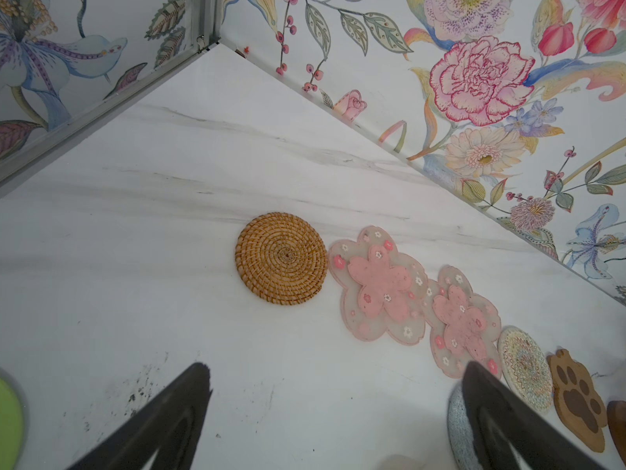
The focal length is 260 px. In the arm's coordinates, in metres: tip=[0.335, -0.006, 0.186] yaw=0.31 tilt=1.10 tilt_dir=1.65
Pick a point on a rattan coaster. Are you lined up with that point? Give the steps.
Rattan coaster: at (281, 259)
Going straight down, the gripper lands at: (248, 403)
Gap right in the image ≈ 0.013 m
Gap up in the image ≈ 0.130 m
Image right, in the arm's axes = (cos(yaw), sin(yaw)) = (cos(0.31), sin(0.31)) = (0.952, 0.305)
Image up, in the arm's axes = (-sin(yaw), cos(yaw)) = (-0.305, 0.952)
Move = gap right × image right + gap up × image up = 0.013 × (0.952, 0.305) + 0.130 × (-0.305, 0.952) = (-0.027, 0.128) m
Goal = tip + move = (0.335, -0.006) + (-0.027, 0.128) = (0.308, 0.122) m
Length of the move = √((-0.027)² + 0.128²) = 0.131 m
Lined up (within 0.02 m)? 0.131 ≥ 0.02, so no
